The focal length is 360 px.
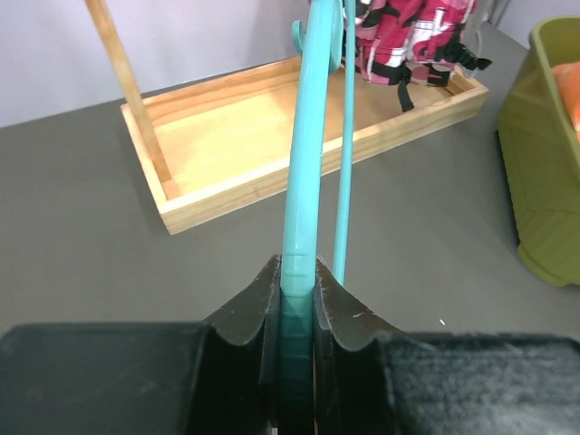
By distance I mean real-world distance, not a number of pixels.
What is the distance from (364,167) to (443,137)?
0.16 meters

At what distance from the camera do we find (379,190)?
0.54 m

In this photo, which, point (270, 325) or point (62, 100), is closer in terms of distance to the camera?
point (270, 325)

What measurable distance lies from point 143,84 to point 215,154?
22.5 centimetres

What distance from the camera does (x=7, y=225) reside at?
500mm

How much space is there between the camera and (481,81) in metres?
0.70

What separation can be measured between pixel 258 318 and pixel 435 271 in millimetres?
430

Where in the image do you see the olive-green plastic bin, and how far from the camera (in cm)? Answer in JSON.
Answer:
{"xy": [544, 181], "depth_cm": 42.0}

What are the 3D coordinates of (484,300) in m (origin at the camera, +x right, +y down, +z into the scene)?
(0.238, 0.103, 0.441)

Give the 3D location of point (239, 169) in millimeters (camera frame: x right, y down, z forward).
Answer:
(-86, -75, 555)

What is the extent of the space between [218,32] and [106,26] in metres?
0.33

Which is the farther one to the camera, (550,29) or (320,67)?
(550,29)

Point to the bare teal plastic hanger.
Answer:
[308,163]

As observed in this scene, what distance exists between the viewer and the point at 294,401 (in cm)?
9.6

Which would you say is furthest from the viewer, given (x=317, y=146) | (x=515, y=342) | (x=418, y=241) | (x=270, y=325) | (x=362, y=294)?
(x=418, y=241)

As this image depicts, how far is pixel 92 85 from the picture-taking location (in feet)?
2.03

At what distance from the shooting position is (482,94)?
1.961 feet

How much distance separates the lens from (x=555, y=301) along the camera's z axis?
1.445ft

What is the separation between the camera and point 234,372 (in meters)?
0.05
